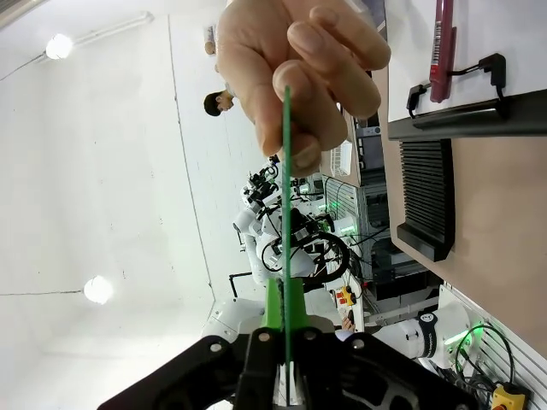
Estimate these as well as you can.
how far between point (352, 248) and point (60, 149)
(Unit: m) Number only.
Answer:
4.90
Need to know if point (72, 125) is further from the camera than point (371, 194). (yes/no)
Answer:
Yes
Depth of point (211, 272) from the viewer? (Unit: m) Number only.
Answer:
5.25
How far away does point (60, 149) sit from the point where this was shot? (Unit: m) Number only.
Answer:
4.22
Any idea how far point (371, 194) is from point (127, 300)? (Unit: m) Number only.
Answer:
4.91
